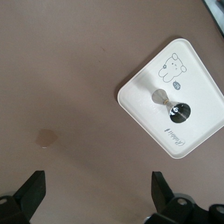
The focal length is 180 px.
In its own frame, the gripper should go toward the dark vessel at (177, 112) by 15.2 centimetres right and 4.7 centimetres up.
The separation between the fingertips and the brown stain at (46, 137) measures 35.9 centimetres.
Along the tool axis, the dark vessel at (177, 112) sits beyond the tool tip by 21.7 centimetres.
